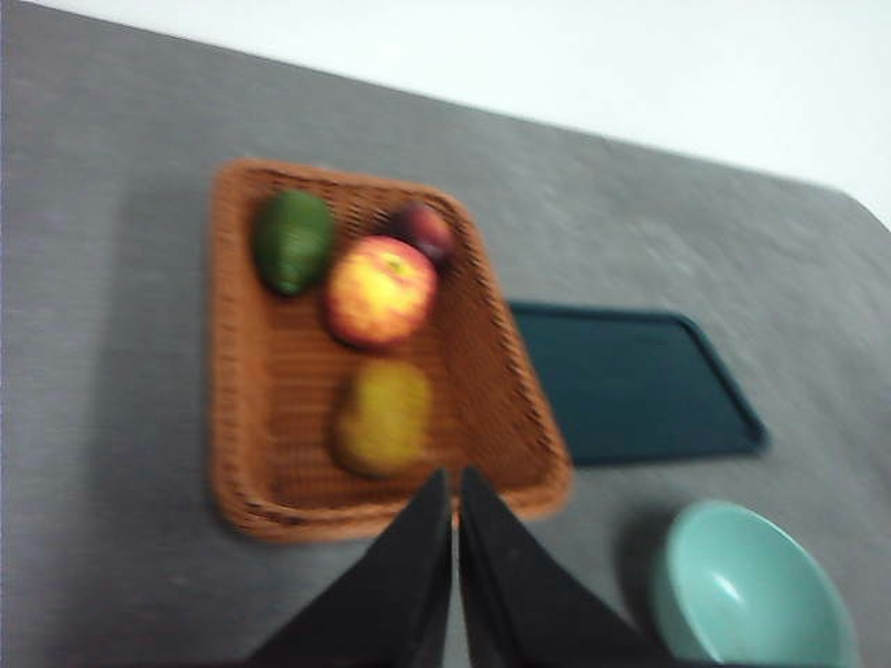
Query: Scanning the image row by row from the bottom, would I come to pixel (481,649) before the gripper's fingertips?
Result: yes
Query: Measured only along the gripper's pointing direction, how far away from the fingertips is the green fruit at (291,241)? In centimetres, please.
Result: 30.9
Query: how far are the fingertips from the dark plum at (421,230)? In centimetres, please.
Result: 34.9
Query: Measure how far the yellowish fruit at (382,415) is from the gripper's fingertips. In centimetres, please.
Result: 23.2
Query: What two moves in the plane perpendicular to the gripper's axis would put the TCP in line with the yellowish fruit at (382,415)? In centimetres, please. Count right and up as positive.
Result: (-4.2, -9.4)
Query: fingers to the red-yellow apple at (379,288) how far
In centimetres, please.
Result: 28.5
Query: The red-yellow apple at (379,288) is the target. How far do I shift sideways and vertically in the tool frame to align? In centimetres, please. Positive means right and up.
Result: (-4.9, -4.1)
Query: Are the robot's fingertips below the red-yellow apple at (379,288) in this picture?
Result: yes
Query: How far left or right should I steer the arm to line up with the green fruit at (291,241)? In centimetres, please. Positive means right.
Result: -11.0
